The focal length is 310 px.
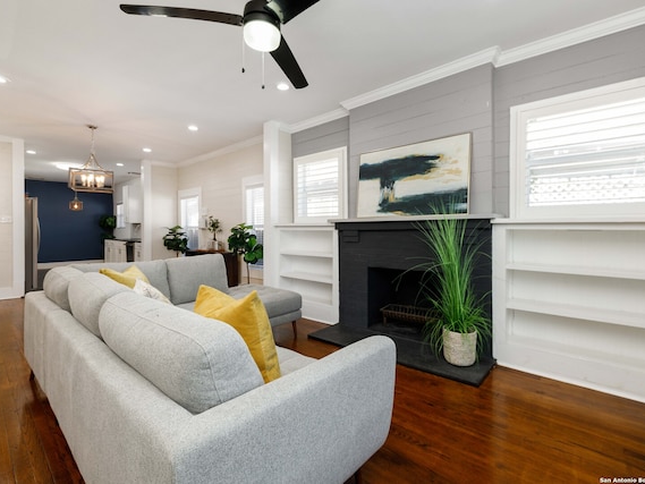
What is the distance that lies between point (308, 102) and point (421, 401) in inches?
135

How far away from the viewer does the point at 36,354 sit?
205 cm

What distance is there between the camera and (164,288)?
3.06 m

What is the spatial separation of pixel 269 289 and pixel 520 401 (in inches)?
96.6

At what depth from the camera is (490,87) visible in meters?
2.74

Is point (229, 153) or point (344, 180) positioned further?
point (229, 153)

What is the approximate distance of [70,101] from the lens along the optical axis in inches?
151

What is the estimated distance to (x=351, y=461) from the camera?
120 cm

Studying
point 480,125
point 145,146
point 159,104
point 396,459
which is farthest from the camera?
point 145,146

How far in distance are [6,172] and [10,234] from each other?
1.04 metres

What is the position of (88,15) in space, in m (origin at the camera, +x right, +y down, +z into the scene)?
(-1.71, -1.67, 2.34)

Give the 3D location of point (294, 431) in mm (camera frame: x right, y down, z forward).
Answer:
(-83, 570, 929)

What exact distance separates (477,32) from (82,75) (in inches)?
148

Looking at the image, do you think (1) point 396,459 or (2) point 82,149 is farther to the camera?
(2) point 82,149

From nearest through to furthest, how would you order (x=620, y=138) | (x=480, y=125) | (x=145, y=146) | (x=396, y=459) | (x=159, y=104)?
(x=396, y=459) → (x=620, y=138) → (x=480, y=125) → (x=159, y=104) → (x=145, y=146)

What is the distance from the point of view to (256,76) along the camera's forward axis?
10.6ft

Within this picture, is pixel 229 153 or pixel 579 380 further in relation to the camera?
pixel 229 153

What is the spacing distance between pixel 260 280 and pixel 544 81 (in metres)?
4.72

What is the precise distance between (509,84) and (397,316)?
2.56 metres

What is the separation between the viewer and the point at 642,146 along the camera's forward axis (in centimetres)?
218

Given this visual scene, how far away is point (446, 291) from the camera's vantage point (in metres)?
2.60

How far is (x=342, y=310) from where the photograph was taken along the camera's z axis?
144 inches

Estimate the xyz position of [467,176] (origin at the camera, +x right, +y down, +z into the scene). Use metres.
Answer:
(1.37, -0.62, 2.84)
